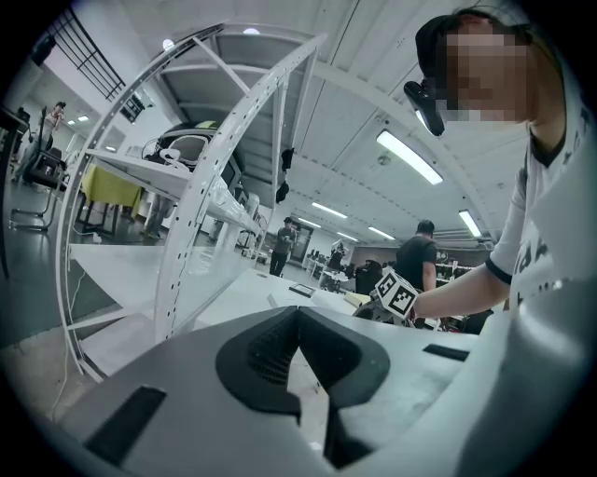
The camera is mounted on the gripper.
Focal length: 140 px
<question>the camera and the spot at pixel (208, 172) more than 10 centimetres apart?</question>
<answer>yes</answer>
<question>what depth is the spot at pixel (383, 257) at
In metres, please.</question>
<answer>4.156 metres</answer>
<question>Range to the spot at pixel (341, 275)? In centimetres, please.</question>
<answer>315.2 centimetres</answer>
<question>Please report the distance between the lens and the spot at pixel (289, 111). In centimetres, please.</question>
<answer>78.7 centimetres</answer>
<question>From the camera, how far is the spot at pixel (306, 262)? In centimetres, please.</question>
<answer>458.9 centimetres</answer>
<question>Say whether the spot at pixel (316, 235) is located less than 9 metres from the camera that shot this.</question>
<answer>yes</answer>
